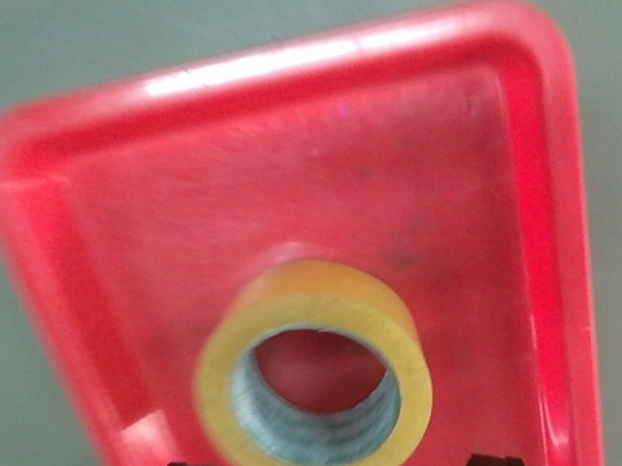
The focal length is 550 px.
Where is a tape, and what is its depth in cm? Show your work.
Position in the image: (298, 451)
Edge pixels: (223, 319), (417, 445)
Apparent span = √((417 - 223)² + (445 - 319)²) = 231 px
Real span ≈ 11.3 cm
Distance from the camera = focal length × real span / apparent span = 550 × 11.3 / 231 = 26.9 cm
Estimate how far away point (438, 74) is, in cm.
25.4
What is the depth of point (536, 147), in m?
0.254
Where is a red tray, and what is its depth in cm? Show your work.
Position in the image: (402, 147)
Edge pixels: (71, 392), (587, 276)
Apparent span = √((587 - 71)² + (392 - 276)²) = 529 px
Real span ≈ 26.2 cm
Distance from the camera = focal length × real span / apparent span = 550 × 26.2 / 529 = 27.2 cm
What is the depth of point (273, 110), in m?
0.256
